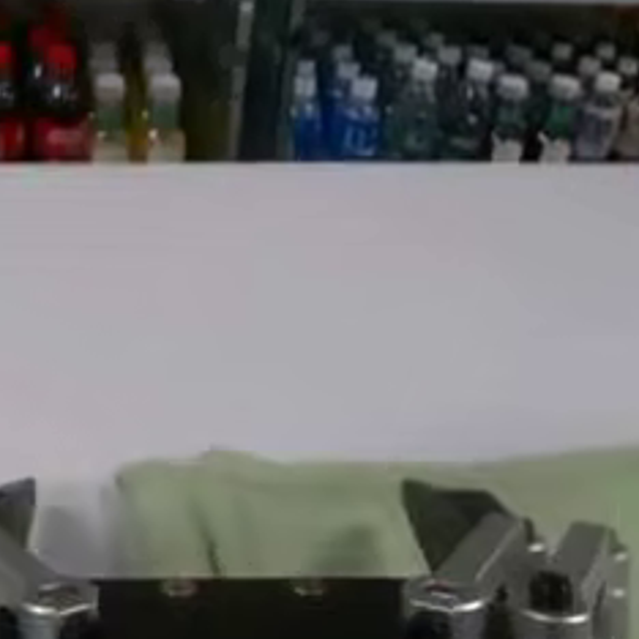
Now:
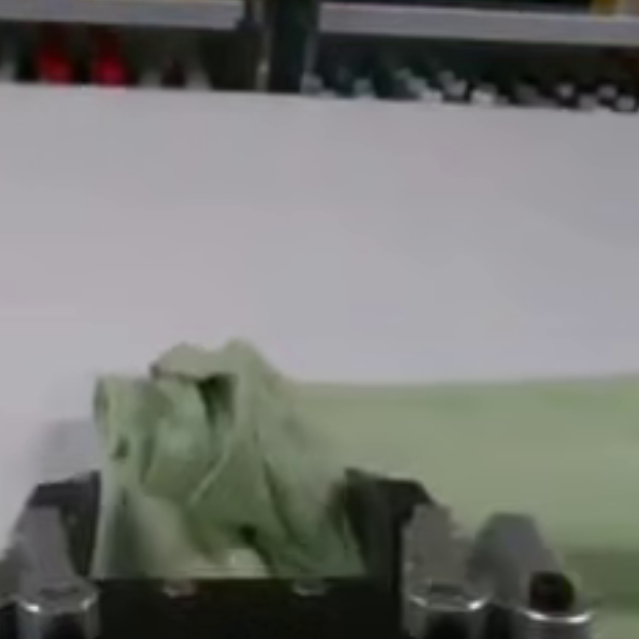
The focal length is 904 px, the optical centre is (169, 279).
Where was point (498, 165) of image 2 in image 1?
out of view
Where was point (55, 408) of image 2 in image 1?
out of view
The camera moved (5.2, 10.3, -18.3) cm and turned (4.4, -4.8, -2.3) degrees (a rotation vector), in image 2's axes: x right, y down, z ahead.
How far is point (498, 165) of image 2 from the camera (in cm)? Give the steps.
In image 1: out of view, so can't triangulate
Estimated depth ≈ 50.9 cm
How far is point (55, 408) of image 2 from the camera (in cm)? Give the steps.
In image 1: out of view, so can't triangulate
Estimated depth ≈ 28.5 cm
